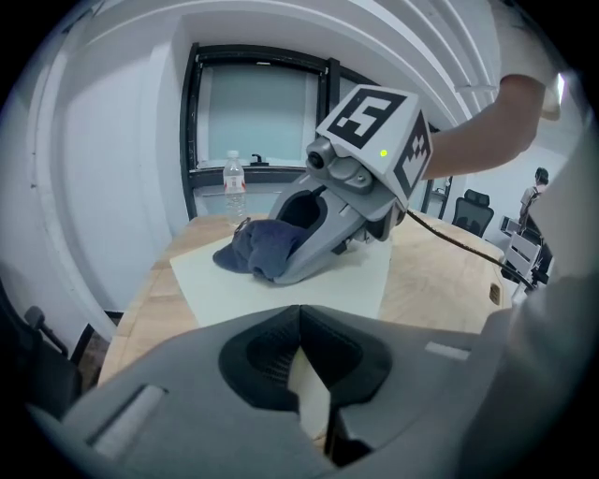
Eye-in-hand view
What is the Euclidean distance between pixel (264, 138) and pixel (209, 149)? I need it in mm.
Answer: Approximately 358 millimeters.
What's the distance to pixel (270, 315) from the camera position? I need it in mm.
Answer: 90 millimeters from the camera.
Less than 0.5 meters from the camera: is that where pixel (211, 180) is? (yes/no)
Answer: No
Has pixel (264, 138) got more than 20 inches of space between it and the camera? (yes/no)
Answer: Yes
